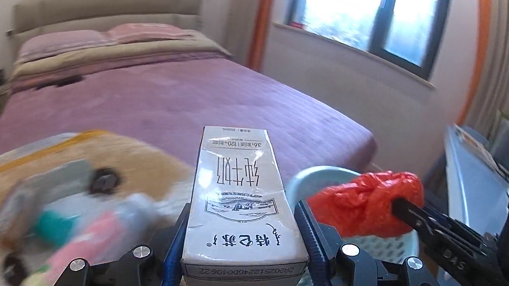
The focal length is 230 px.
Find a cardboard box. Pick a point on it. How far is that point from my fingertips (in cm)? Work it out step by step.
Where the fingertips would meet: at (247, 209), depth: about 13.1 cm
Cardboard box: at (244, 247), depth: about 8.5 cm
Forward = object depth - fingertip depth = 8.5 - 13.1 = -4.6 cm
Right of the fingertips: about -0.1 cm
Down from the fingertips: about 0.4 cm
Total distance = sqrt(forward^2 + right^2 + down^2) = sqrt((-4.6)^2 + (-0.1)^2 + 0.4^2) = 4.6 cm
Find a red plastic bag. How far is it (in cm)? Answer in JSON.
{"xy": [357, 207], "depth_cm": 18.7}
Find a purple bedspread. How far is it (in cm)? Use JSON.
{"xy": [161, 105], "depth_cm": 90.3}
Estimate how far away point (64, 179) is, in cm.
23.3
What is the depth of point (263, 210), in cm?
10.4
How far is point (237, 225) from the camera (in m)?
0.095
